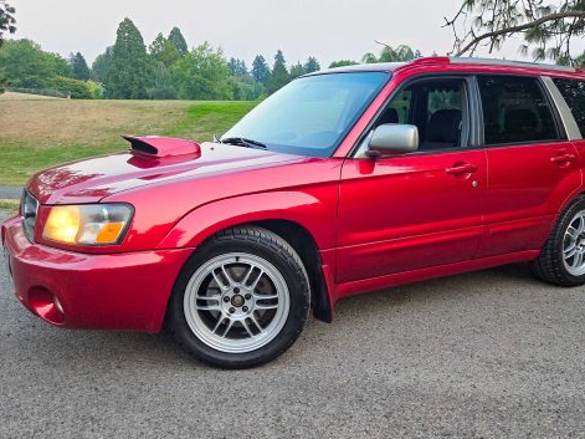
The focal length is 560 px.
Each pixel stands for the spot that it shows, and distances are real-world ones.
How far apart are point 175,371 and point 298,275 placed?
848 millimetres

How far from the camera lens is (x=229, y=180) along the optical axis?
3.10 meters

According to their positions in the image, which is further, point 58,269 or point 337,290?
point 337,290

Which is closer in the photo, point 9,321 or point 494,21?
point 9,321

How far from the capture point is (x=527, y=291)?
4.43 m

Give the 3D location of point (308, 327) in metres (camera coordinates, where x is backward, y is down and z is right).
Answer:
(-3.75, 0.72, 0.11)

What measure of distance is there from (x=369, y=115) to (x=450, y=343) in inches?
59.5

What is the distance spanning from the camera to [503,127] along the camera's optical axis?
4.06m

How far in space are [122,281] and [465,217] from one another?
2.28m

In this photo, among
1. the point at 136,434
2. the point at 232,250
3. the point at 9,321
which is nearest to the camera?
the point at 136,434

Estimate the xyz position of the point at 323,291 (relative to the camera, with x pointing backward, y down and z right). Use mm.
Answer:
(-3416, 436, 190)

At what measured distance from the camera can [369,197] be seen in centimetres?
345

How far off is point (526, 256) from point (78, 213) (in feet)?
10.6

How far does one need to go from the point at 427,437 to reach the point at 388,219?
4.74 ft

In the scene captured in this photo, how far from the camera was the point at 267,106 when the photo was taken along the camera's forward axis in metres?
4.47

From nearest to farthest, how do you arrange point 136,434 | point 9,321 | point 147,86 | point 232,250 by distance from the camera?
point 136,434, point 232,250, point 9,321, point 147,86

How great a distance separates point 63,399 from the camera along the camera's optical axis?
2.82 meters

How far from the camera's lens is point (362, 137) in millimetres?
3489

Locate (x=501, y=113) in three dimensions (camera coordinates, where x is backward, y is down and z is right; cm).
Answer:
(-407, -77, 153)

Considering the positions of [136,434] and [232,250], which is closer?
[136,434]

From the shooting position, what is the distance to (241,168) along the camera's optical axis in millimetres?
3196

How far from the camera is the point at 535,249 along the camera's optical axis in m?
4.33

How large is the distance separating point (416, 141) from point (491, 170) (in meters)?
0.88
